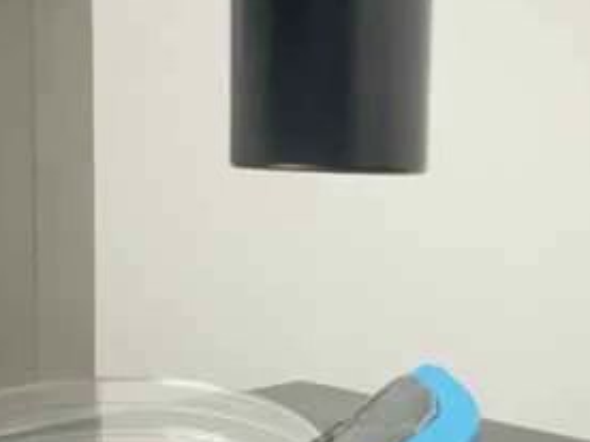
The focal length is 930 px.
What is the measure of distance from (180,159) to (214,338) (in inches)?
5.12

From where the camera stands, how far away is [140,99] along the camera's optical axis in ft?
2.28

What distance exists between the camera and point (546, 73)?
505mm

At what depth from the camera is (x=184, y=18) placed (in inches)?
26.33

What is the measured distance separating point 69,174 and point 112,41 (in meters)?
0.39

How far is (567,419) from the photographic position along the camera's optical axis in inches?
19.45

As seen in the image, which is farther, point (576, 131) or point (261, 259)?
point (261, 259)

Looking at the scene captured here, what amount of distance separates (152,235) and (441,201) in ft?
0.81

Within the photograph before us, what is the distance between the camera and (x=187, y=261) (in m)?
0.69

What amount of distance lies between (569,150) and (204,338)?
31.0cm

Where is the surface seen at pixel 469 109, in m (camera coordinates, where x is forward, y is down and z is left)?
(0.534, -0.064, -0.100)

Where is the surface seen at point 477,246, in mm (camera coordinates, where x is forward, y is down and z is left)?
(540, 15, -107)

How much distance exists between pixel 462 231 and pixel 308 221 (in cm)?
11.4

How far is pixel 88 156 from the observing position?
33.1 cm

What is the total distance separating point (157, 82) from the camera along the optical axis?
0.68 meters

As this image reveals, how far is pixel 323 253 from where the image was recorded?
0.61 metres

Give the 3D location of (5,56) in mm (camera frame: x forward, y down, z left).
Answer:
(312, -50, 89)

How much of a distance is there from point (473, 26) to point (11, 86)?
11.41 inches

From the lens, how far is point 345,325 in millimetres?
604
